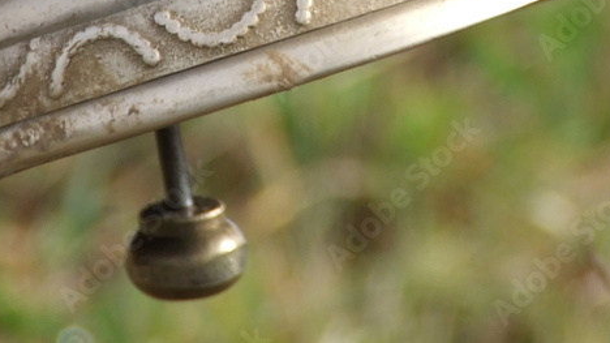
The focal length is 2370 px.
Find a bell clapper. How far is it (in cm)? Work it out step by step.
Position in the image: (183, 235)
Edges: (170, 125), (192, 298)
Size in pixels = √((192 − 170)² + (298 − 125)²) = 174 px
True size ≈ 3.5 cm
Distance = focal length × true size / size in pixels = 2370 × 3.5 / 174 = 47.7 cm
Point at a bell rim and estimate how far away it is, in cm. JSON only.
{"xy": [214, 99], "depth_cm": 41.1}
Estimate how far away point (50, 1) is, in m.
0.421
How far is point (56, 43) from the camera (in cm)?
41.8
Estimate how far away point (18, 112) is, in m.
0.417
